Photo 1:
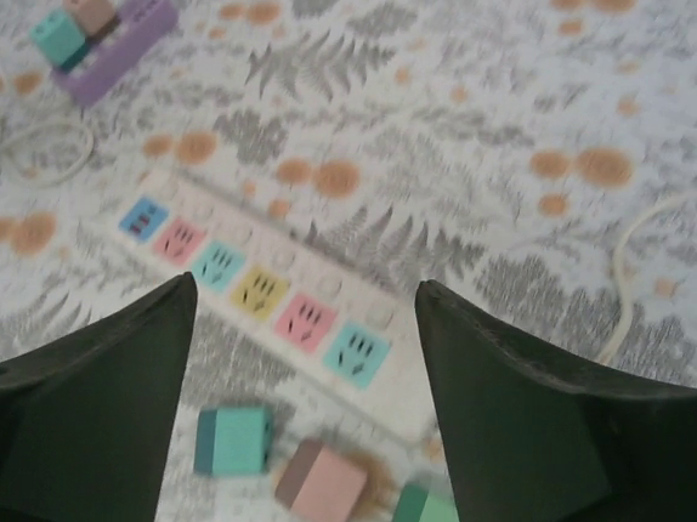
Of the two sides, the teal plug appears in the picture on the left.
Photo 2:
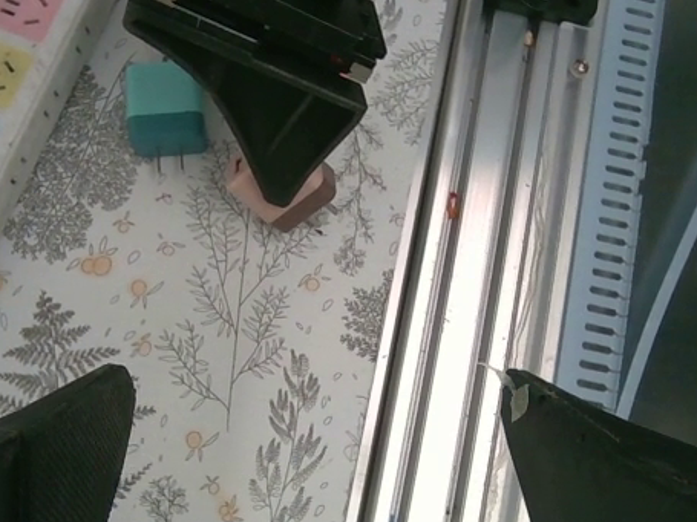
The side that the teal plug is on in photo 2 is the left.
